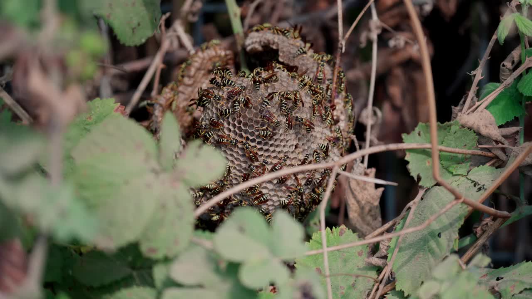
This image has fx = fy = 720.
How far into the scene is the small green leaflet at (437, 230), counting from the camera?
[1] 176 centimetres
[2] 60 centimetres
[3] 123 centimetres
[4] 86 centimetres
[2] 60 centimetres
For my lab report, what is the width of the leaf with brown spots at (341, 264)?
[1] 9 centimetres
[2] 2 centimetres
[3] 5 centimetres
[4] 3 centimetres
[3] 5 centimetres
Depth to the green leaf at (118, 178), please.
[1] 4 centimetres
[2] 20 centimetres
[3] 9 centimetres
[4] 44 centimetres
[4] 44 centimetres
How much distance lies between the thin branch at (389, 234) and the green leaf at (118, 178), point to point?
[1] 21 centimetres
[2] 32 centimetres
[1] 21 centimetres
